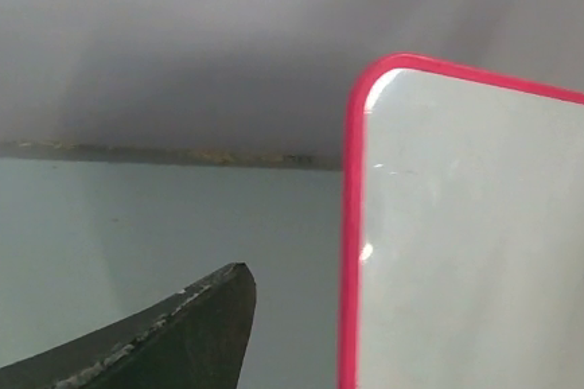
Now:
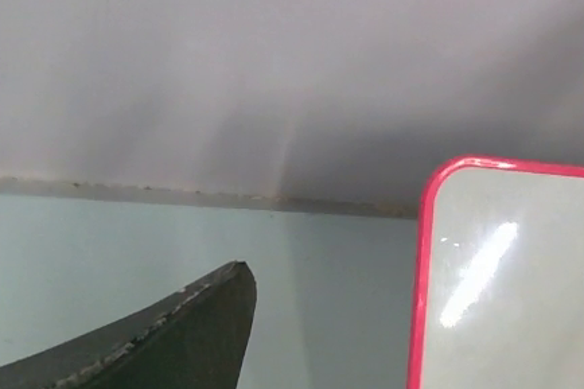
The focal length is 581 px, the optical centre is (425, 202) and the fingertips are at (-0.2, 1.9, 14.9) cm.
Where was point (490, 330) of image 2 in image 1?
[427, 284]
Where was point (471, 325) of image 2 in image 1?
[405, 281]
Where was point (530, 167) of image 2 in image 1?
[456, 71]
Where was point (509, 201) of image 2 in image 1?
[441, 116]
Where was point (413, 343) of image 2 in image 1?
[346, 311]
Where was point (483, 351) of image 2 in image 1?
[419, 316]
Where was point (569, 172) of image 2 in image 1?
[490, 80]
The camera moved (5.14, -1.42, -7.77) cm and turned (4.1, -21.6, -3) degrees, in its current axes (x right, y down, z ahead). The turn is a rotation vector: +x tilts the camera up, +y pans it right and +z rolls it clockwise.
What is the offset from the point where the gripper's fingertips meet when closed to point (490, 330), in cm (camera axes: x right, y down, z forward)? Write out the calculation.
Match in image 1: (427, 284)
Lens distortion: small
With the camera's turn undone = (427, 284) rotated by (-4.1, 21.6, 3) degrees = (653, 341)
Disparity in x = 653 - 490 = 163 px
Pixels from centre = 653 - 425 = 228 px
Depth = (focal length · move right - pixels from centre · move ahead) / disparity = (581 · 5.14 - 228 · (-7.77)) / 163 = (2986.34 - (-1771.56)) / 163 = 4757.9 / 163 = 29.2 cm
Right of the camera = (x - centre x) · depth / focal length = (490 - 425) · 29.2 / 581 = 3.3 cm
Down from the camera = (y - centre y) · depth / focal length = (330 - 202) · 29.2 / 581 = 6.4 cm
Offset = (right, down, depth) - fingertips = (3.3, 6.4, 29.2) - (-0.2, 1.9, 14.9) = (3.5, 4.5, 14.3) cm
Between the fingers? no
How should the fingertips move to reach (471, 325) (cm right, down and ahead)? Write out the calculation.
Match in image 1: (405, 281)
Lens distortion: small
With the camera's turn undone = (405, 281) rotated by (-4.1, 21.6, 3) degrees = (628, 335)
Disparity in x = 628 - 471 = 157 px
Pixels from centre = 628 - 425 = 203 px
Depth = (focal length · move right - pixels from centre · move ahead) / disparity = (581 · 5.14 - 203 · (-7.77)) / 157 = (2986.34 - (-1577.31)) / 157 = 4563.65 / 157 = 29.1 cm
Right of the camera = (x - centre x) · depth / focal length = (471 - 425) · 29.1 / 581 = 2.3 cm
Down from the camera = (y - centre y) · depth / focal length = (325 - 202) · 29.1 / 581 = 6.2 cm
Offset = (right, down, depth) - fingertips = (2.3, 6.2, 29.1) - (-0.2, 1.9, 14.9) = (2.5, 4.3, 14.2) cm
Between the fingers? no
